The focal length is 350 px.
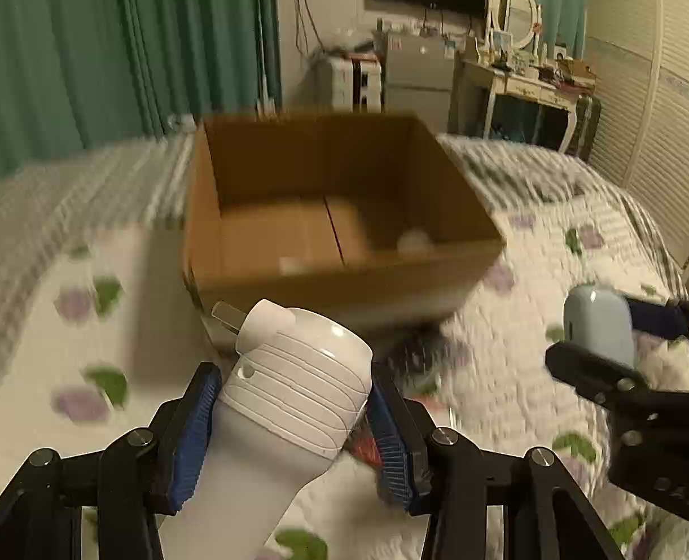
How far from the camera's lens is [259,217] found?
356 millimetres

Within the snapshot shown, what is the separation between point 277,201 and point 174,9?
202.7cm

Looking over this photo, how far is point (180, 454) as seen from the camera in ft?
0.213

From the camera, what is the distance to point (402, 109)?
1699 millimetres

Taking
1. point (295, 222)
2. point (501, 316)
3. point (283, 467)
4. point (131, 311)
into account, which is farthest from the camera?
point (295, 222)

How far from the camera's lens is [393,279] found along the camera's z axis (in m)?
0.221

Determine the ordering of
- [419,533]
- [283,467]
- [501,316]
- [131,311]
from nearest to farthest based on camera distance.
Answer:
[283,467]
[419,533]
[131,311]
[501,316]

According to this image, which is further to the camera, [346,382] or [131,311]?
[131,311]

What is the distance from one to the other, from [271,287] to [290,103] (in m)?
2.093

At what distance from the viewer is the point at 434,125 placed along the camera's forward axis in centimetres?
180.8

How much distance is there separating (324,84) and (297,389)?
1.881 metres

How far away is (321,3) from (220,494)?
2.199 m

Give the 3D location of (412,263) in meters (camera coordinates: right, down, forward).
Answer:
(0.042, -0.010, 0.212)

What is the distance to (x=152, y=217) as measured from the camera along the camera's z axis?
1.086ft

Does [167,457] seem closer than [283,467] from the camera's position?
Yes

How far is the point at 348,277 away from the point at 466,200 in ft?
0.446

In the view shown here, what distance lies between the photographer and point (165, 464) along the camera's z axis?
0.060 meters

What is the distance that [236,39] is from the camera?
64.42 inches

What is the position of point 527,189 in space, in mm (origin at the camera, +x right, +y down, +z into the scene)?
(259, -123, 425)

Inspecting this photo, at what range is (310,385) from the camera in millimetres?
91

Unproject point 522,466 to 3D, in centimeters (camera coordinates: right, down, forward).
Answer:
(4.7, 4.5, 7.0)

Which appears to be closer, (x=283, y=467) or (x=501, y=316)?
(x=283, y=467)

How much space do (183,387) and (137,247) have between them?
6.19 inches
